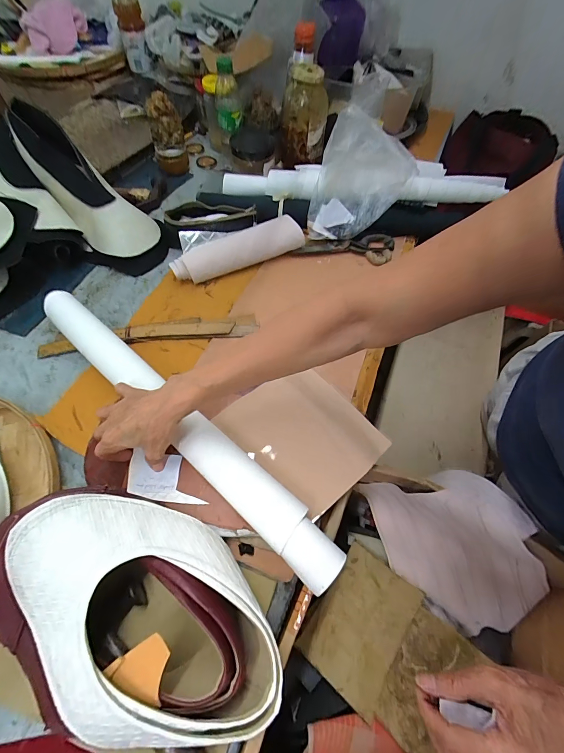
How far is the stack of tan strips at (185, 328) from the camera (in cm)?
51.7
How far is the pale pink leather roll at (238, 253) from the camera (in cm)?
58.0
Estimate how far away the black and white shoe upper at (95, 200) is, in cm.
55.1
